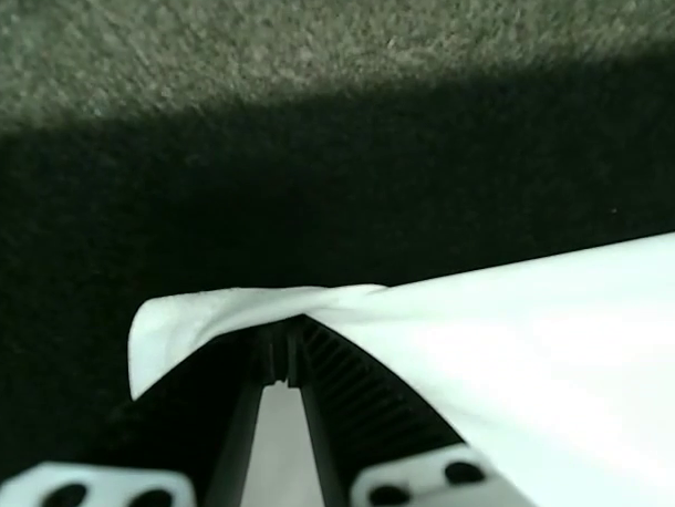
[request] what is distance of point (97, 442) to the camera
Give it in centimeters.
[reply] 8.2 centimeters.
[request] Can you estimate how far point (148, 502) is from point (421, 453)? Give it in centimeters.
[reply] 4.2 centimeters.
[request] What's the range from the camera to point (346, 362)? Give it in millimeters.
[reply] 110 millimeters.
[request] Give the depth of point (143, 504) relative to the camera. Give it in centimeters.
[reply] 7.1 centimeters.
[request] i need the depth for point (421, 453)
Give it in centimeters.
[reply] 8.3 centimeters.
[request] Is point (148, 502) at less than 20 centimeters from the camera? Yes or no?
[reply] Yes.
